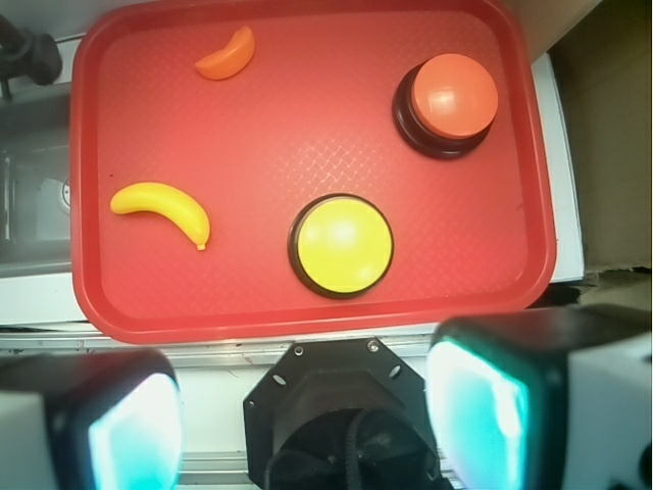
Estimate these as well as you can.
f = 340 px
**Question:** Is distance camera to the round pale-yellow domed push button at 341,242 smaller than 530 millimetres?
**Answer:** Yes.

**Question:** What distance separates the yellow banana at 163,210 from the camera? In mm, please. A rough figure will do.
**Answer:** ~274 millimetres.

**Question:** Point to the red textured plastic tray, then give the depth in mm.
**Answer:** 307,134, 296 millimetres

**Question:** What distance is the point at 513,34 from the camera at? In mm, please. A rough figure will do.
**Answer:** ~287 millimetres.

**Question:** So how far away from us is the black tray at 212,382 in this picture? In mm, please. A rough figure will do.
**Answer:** This photo doesn't show any black tray.

